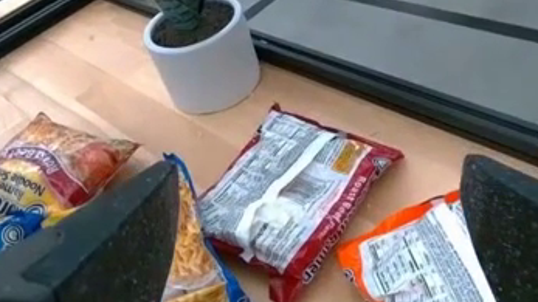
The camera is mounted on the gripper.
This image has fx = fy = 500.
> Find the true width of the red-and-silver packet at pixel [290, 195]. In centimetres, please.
Close to 11.7 cm.
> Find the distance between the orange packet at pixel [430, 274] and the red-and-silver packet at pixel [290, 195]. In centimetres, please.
~10.8 cm
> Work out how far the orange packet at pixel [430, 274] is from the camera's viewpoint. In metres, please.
Maybe 0.259 m.
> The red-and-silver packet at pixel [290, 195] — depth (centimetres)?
About 33.7 cm from the camera.
